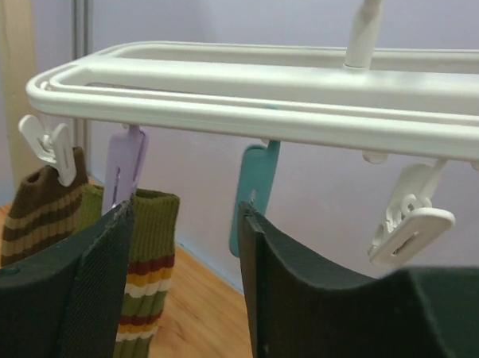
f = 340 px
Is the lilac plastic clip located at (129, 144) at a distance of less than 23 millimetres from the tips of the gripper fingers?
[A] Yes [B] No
B
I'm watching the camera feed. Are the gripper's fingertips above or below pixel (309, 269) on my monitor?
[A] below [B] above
B
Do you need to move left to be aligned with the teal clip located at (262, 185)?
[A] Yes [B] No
B
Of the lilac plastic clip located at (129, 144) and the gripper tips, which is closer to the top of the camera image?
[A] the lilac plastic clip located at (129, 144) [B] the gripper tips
A
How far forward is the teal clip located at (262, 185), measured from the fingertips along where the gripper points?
0.022 metres
